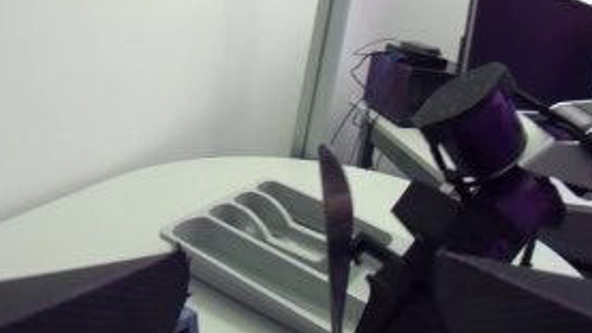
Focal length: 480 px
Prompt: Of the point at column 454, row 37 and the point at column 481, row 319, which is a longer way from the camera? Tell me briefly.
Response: Farther: the point at column 454, row 37

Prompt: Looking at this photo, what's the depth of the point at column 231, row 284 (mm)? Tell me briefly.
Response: 622 millimeters from the camera.

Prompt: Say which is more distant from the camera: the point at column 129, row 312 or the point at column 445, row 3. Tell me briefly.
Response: I'd go with the point at column 445, row 3.

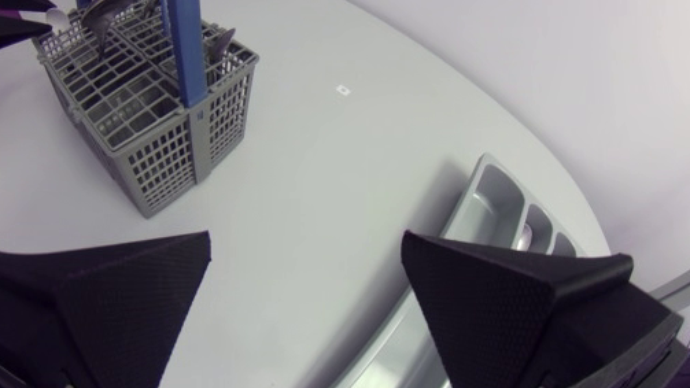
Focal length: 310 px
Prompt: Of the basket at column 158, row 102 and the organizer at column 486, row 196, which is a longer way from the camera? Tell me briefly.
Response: Farther: the organizer

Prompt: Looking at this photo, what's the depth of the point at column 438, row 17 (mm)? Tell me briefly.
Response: 526 millimeters from the camera.

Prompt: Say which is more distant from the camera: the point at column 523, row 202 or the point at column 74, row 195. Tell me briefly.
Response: I'd go with the point at column 523, row 202.

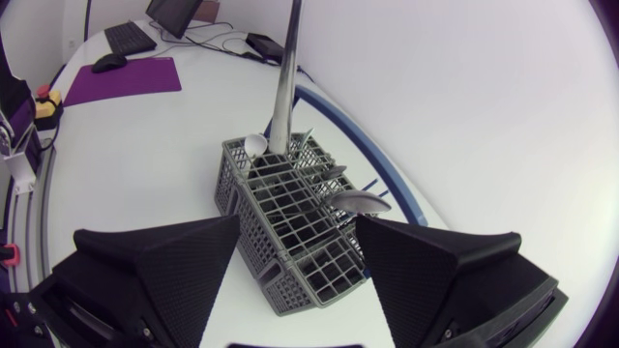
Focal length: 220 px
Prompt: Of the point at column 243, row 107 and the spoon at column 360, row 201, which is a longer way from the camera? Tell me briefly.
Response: Farther: the point at column 243, row 107

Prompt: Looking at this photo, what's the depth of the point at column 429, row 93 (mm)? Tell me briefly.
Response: 564 millimeters from the camera.

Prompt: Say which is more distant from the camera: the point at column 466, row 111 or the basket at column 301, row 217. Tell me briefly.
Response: I'd go with the point at column 466, row 111.

